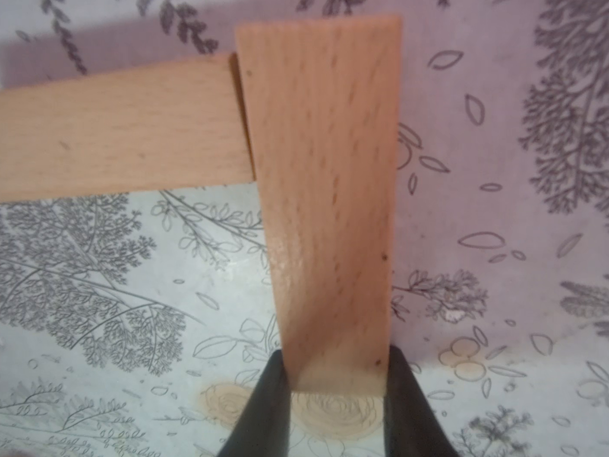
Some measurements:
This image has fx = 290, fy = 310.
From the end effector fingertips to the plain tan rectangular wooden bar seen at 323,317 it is 3.1 cm.
